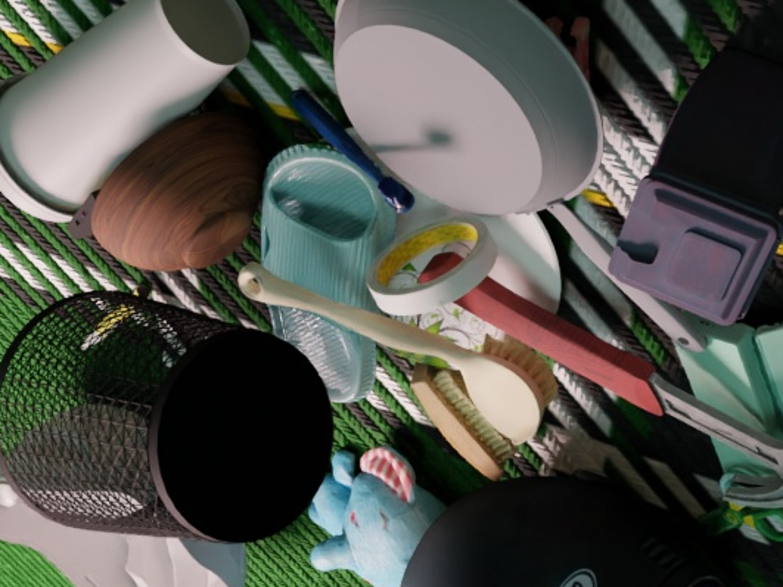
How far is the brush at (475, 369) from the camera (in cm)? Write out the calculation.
Edges: (249, 263), (540, 422)
Physical size across the view ≈ 24.4 cm
Size in the image = √((540 − 249)² + (422 − 263)²) = 332 px
Focal length ≈ 1350 px
Distance = focal length × physical size ÷ size in the image = 1350 × 24.4 ÷ 332 = 99.2 cm
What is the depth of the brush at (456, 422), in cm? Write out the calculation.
Edges: (415, 366), (504, 472)
Physical size across the view ≈ 11.5 cm
Size in the image = √((504 − 415)² + (472 − 366)²) = 138 px
Distance = focal length × physical size ÷ size in the image = 1350 × 11.5 ÷ 138 = 112.5 cm
